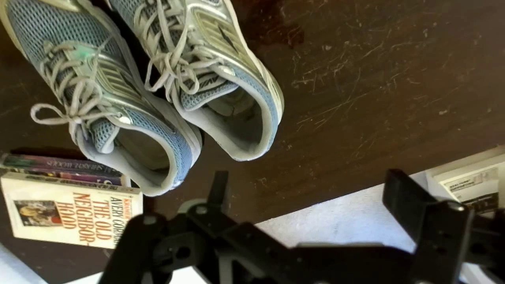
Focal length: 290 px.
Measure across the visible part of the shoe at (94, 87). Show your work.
True size ≈ 11.6 cm
Edge pixels: (48, 124), (132, 58)
Size in the image = √((132 - 48)² + (124 - 58)²) = 107 px
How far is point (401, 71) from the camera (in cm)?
36.7
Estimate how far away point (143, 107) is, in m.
0.301
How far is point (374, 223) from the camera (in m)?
1.590
